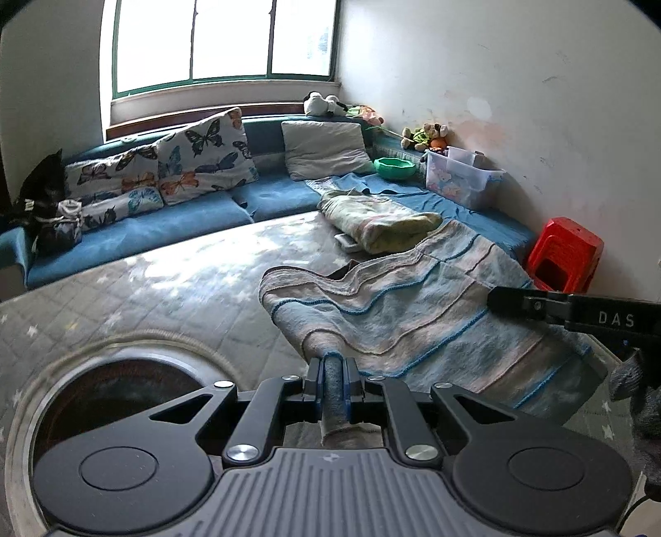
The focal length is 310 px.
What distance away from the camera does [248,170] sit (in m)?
1.710

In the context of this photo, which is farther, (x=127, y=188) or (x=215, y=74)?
(x=215, y=74)

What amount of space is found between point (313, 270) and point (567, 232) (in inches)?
48.70

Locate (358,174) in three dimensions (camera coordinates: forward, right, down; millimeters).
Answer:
(1877, 150, -734)

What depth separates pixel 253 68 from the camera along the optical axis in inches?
85.40

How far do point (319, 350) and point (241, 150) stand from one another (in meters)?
1.820

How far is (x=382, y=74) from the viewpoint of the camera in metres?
2.057

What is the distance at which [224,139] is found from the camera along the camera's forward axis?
158.0cm

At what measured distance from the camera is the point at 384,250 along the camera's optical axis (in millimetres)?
477

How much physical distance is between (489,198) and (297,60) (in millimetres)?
2210

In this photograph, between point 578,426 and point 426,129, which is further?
point 426,129

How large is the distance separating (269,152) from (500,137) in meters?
1.466

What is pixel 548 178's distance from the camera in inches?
50.98

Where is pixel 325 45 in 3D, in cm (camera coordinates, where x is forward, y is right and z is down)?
(233.2, -9.7, -241.3)

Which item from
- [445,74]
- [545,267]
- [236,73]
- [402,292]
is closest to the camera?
[402,292]

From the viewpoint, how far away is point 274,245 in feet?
1.572

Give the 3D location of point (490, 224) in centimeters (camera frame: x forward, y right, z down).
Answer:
(142.4, 80.4, -33.0)

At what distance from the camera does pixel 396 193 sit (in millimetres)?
1631

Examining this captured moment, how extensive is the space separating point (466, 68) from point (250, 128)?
146.0 centimetres

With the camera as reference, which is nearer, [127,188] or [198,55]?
[127,188]

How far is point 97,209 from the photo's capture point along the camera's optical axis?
119.8cm

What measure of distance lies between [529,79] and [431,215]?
1.526 m

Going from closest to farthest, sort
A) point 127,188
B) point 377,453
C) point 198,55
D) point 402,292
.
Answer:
point 377,453 → point 402,292 → point 127,188 → point 198,55
